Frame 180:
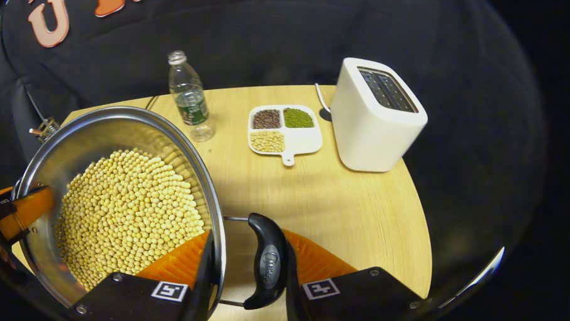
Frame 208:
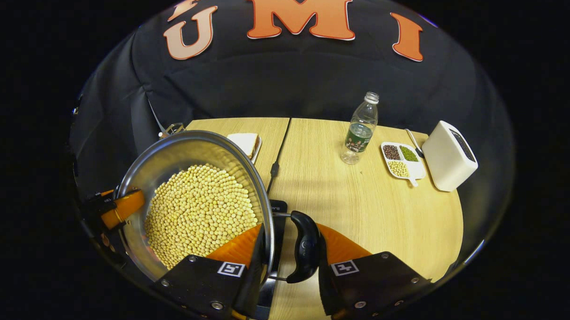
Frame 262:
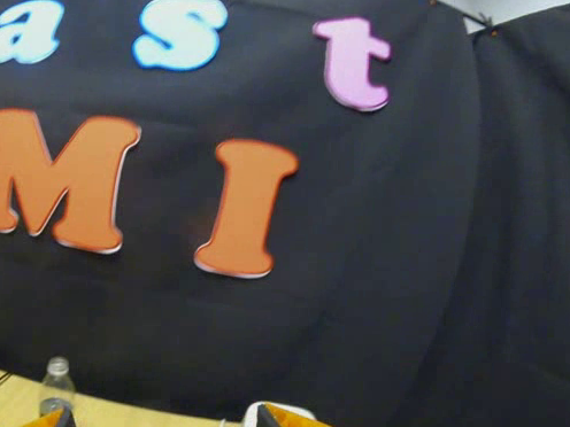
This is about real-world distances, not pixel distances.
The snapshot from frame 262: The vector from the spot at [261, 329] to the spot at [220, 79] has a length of 61.9cm.
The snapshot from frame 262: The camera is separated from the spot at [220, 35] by 74.9cm.
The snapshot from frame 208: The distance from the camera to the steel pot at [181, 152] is 21.1cm.
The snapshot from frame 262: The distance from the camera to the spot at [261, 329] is 80.3cm.
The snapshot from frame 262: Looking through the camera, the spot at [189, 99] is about 75.8cm away.
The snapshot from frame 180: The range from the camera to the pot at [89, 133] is 15.4cm.
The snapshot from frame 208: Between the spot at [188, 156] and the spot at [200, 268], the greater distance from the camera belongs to the spot at [188, 156].
